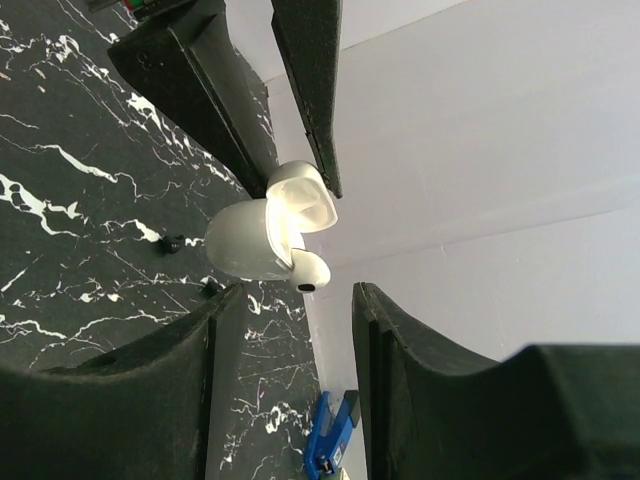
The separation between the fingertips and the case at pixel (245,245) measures 29 mm.
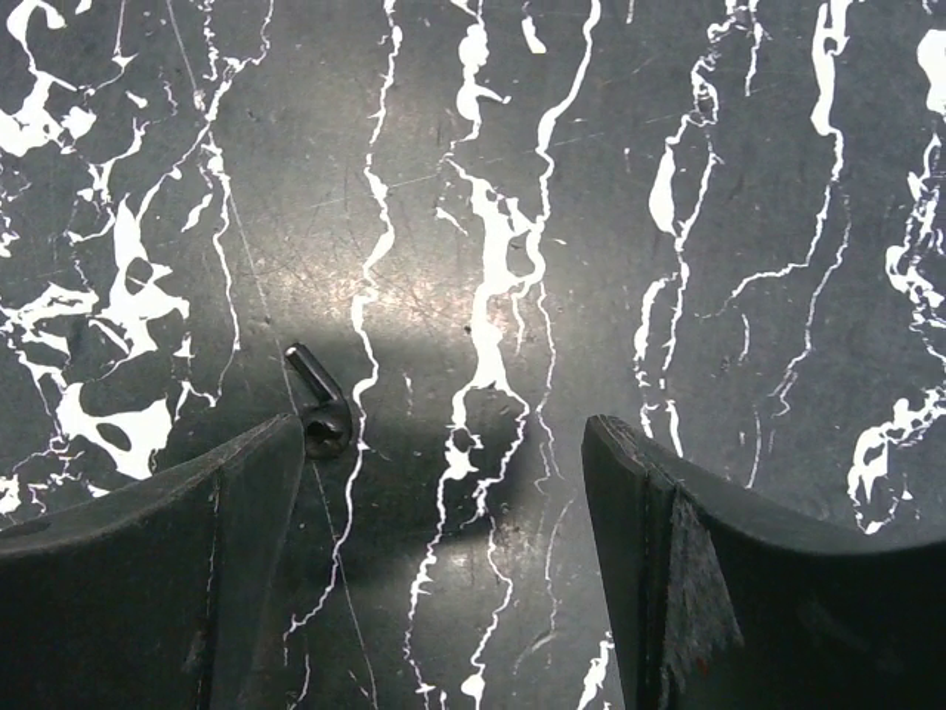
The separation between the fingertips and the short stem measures 39 mm.
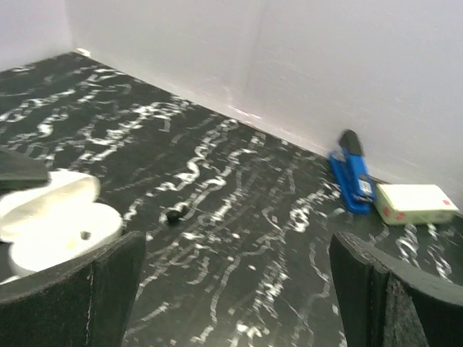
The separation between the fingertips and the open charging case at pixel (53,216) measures 85 mm.
